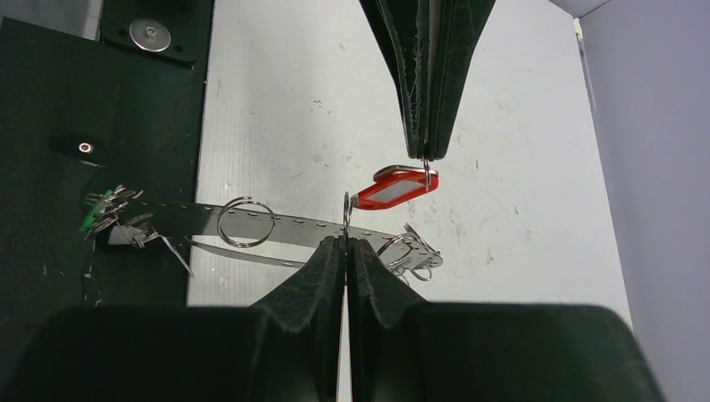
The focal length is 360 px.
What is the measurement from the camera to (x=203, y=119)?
1.014 ft

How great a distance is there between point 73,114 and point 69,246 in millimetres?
95

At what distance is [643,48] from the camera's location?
2.230ft

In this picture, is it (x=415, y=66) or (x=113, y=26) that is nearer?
(x=415, y=66)

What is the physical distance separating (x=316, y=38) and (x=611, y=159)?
63.8 centimetres

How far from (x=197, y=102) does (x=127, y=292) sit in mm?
160

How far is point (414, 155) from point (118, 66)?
0.269m

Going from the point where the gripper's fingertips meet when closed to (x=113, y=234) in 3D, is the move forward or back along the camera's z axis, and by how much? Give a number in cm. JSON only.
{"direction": "forward", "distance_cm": 10.5}

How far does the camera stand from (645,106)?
66.7 centimetres

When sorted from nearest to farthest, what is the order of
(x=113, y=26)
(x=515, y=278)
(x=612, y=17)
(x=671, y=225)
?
(x=113, y=26) < (x=515, y=278) < (x=671, y=225) < (x=612, y=17)

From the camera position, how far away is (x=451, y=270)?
421 millimetres

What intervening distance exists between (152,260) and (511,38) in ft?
2.058

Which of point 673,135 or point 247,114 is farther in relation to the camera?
point 673,135

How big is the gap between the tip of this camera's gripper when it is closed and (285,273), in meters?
0.184

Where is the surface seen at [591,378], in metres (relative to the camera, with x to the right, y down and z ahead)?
(0.020, 0.015, 0.030)

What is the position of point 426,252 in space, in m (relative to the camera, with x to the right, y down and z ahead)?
(0.035, 0.025, 0.173)

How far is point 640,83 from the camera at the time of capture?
2.230 ft

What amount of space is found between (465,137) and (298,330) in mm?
474

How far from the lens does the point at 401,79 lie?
109 mm

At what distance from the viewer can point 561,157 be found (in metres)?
0.609

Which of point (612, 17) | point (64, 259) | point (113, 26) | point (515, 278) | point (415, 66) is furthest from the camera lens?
point (612, 17)

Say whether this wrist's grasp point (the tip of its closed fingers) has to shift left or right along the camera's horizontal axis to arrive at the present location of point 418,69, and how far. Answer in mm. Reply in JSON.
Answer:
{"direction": "right", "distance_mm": 22}

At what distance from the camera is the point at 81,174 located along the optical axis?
0.829 ft

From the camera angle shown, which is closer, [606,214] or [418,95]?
[418,95]

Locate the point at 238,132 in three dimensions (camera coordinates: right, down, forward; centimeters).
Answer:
(-10.1, -6.0, 32.3)

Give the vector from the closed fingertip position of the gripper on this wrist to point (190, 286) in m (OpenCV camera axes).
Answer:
(-0.120, 0.047, 0.126)

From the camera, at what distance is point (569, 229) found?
0.575m
